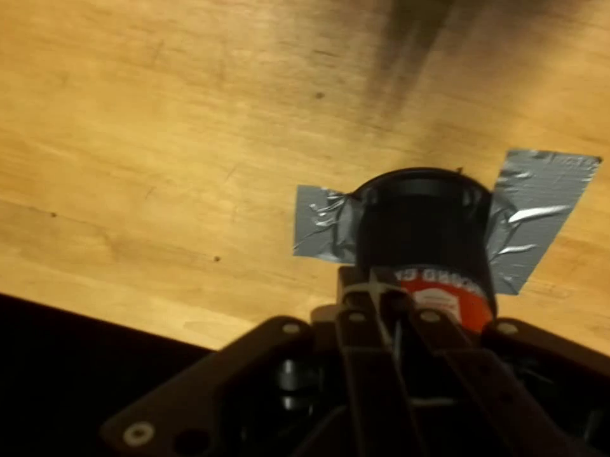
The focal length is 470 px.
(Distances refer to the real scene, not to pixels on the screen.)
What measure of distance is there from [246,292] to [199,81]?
19.3cm

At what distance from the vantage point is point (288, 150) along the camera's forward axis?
11.07 inches

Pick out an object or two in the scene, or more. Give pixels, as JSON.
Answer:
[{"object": "pale elastic", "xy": [374, 289]}]

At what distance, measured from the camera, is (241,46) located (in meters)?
0.238

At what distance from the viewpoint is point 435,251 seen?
0.250 meters

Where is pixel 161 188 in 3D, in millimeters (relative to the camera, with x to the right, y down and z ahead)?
(-99, -28, 318)

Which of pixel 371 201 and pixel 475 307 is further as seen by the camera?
pixel 371 201

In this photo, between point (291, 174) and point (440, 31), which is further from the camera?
point (291, 174)

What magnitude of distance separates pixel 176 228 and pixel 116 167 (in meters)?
0.063

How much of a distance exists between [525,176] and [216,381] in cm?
23.4

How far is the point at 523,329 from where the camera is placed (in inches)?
4.79

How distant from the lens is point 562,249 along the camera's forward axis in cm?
30.7

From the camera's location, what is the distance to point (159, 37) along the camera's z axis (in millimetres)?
241

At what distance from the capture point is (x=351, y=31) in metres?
0.226

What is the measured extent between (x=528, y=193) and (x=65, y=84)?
279 millimetres

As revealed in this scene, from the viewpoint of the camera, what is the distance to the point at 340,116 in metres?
0.260

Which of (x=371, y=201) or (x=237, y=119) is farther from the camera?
(x=371, y=201)

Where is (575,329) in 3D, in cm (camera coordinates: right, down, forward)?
(20.3, 7.6, 36.2)
